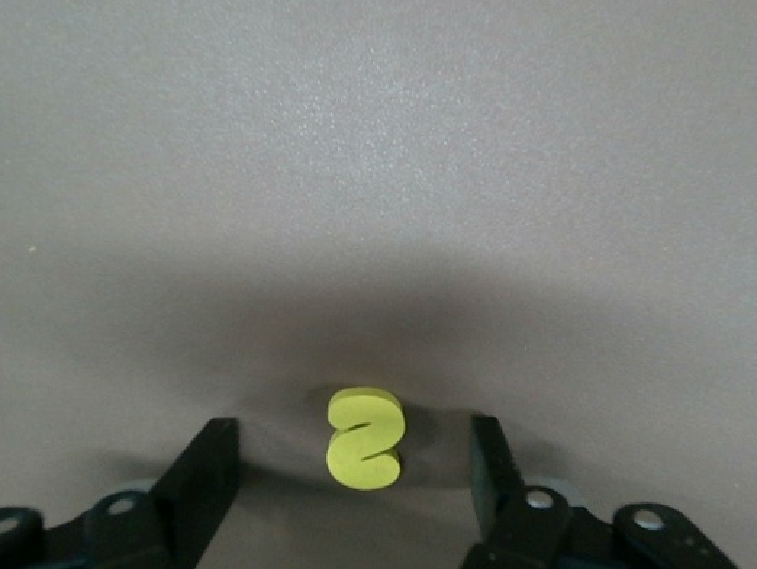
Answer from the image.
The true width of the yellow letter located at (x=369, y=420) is 0.7 in.
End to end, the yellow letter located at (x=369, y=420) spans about 1.0 in.
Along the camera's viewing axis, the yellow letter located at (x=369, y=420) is 5.6 in out.
